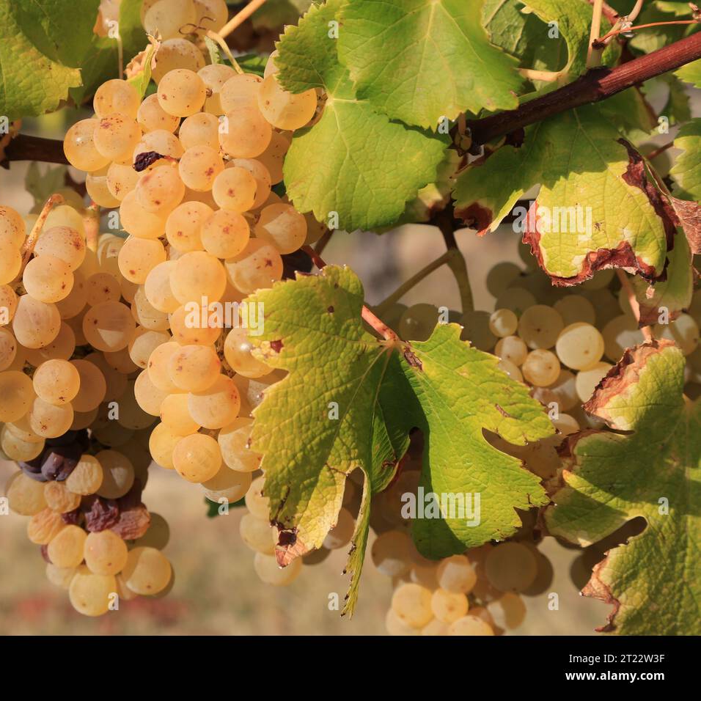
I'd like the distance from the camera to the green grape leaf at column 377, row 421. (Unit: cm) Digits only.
38.3
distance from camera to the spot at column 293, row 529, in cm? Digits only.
35.8
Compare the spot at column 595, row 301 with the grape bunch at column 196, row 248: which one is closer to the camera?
grape bunch at column 196, row 248
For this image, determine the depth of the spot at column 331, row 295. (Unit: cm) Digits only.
35.6
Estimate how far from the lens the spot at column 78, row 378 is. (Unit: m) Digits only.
0.395
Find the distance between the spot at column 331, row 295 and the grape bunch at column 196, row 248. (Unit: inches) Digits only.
1.7
